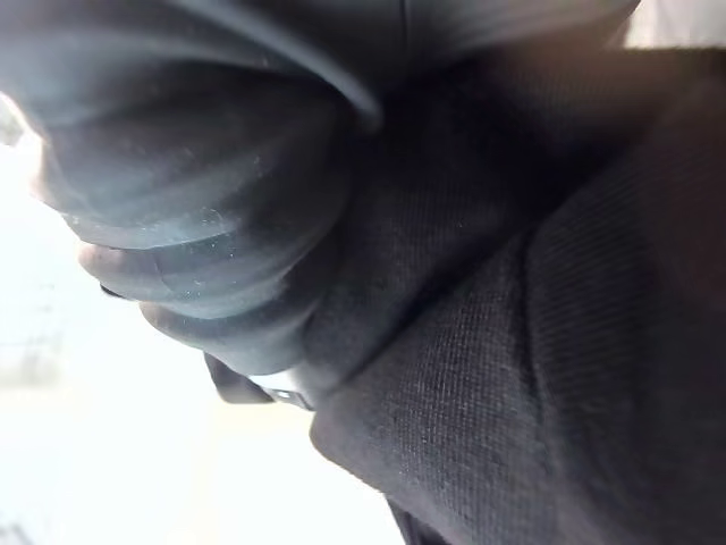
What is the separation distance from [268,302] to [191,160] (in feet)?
0.096

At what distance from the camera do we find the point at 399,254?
0.063 metres

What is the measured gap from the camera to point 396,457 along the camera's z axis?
6.5 cm

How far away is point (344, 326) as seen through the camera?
0.069 m

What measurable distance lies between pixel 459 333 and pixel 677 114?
0.042 m

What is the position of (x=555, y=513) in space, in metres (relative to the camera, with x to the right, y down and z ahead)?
(0.034, 0.039, 0.058)

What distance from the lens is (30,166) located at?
0.048 m

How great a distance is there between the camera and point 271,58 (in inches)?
1.73

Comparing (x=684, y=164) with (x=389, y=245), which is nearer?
(x=684, y=164)

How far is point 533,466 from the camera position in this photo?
0.183ft

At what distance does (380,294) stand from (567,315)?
0.030 meters

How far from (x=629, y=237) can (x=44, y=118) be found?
76 mm

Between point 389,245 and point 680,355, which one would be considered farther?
point 389,245

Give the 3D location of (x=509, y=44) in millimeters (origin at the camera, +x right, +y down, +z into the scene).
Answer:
(24, -38, 54)

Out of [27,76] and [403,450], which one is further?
[403,450]

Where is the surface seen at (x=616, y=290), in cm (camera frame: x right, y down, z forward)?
(3.4, 0.0, 4.5)

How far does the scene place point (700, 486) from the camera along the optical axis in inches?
1.56

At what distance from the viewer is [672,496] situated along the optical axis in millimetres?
43

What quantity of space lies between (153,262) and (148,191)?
1.5 cm

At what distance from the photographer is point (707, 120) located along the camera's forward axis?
42 millimetres

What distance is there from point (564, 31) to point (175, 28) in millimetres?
56
